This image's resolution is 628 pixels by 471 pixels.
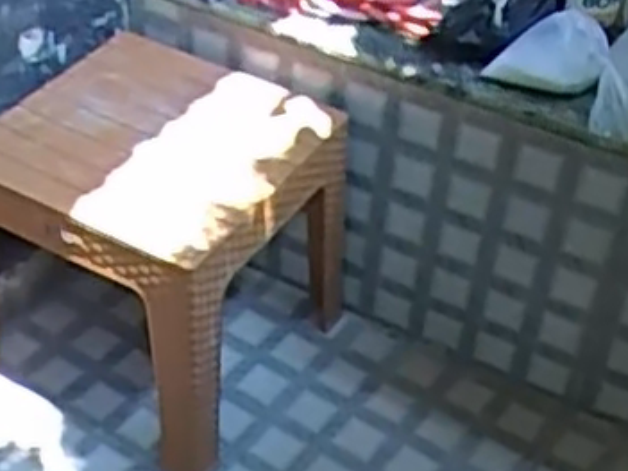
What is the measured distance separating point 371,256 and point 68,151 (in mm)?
616

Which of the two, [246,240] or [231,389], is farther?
[231,389]

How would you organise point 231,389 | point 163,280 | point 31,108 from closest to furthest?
point 163,280 → point 31,108 → point 231,389

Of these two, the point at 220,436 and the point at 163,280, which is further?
the point at 220,436

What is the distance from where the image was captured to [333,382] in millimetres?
2031

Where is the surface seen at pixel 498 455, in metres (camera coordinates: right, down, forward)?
(0.309, 0.370, 1.925)

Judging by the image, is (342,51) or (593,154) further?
(342,51)

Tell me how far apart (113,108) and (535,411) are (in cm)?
91.1

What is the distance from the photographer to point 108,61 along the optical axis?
181.3cm

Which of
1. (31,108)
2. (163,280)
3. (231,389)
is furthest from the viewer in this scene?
(231,389)

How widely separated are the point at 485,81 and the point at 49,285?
0.835 m

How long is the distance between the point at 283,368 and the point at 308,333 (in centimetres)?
9.5

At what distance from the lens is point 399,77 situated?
5.739ft

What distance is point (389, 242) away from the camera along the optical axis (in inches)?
79.42

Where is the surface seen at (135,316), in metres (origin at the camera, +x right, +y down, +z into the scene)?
(-0.315, 0.141, 1.997)

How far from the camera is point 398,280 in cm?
204.0

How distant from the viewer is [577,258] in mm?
1832

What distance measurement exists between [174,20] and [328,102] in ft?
0.946

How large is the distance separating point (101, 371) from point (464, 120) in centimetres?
76.3

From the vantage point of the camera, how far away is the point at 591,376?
6.416ft

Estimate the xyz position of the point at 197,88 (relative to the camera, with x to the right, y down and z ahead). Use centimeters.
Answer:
(-19.0, -24.0, 186.8)

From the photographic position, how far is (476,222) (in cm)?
188.2

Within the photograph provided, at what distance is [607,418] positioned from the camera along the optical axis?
6.564 ft
